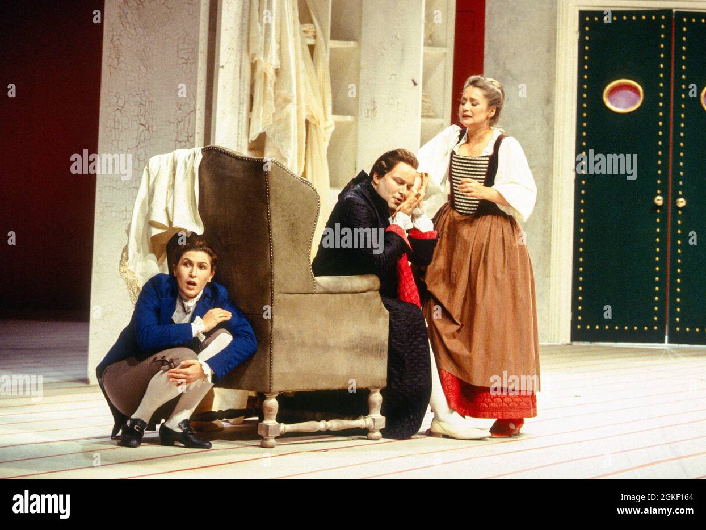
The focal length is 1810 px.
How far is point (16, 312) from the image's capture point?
692 inches

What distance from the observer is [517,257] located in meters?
7.07

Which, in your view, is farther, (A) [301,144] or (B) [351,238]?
(A) [301,144]

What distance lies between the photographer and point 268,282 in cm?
618

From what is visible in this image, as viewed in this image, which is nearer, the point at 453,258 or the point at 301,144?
the point at 453,258

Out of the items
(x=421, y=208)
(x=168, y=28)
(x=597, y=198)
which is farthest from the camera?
(x=597, y=198)

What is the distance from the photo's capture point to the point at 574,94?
15.4 m

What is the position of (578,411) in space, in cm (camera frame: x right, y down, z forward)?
(104, 68, 834)

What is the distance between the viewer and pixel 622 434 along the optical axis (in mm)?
7094

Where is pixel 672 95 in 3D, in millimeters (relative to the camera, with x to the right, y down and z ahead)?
(2717, -1437, 15375)

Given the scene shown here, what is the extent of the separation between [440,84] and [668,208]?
3907mm

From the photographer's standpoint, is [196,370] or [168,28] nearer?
[196,370]

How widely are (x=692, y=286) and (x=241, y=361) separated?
979 cm

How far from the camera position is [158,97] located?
9195mm

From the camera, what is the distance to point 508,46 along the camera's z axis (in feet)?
51.1

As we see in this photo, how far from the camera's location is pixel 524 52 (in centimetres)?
1558

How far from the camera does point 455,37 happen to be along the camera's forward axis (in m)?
14.4

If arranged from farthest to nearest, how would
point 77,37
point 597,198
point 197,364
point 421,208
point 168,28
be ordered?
point 77,37 > point 597,198 > point 168,28 > point 421,208 > point 197,364

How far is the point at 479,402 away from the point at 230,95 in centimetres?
278

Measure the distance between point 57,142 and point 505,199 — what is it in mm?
12087

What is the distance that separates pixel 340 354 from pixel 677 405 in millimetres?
2842

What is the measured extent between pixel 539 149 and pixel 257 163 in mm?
9576

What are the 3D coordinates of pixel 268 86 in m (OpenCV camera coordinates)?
(-0.43, -0.91, 9.25)
